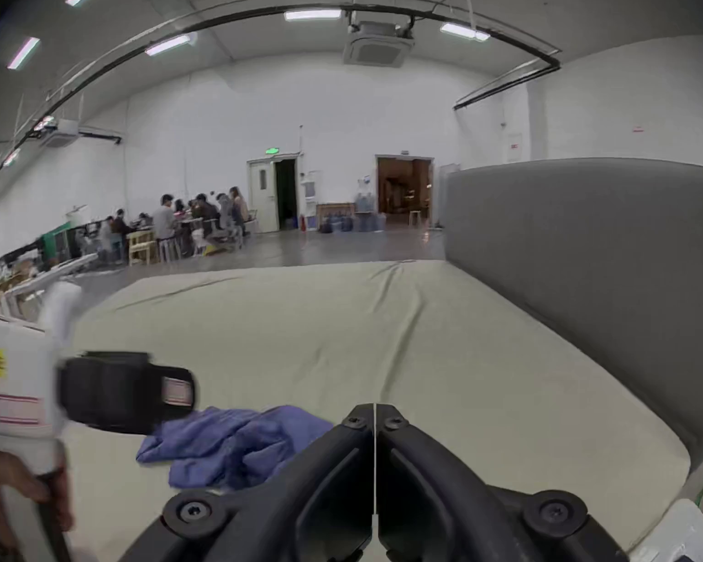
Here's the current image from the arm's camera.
When pixel [146, 252] and pixel [214, 134] are compared by camera distance, the farther is pixel [214, 134].
The actual distance between pixel [146, 252] and pixel [291, 114] is close to 16.2 feet.
Looking at pixel [298, 244] and pixel [598, 247], the camera sits closer to pixel [598, 247].
Pixel [311, 403] sits 1.4 feet from the camera.
Seen from the camera, pixel [291, 114] lies at a depth of 19.6 feet.
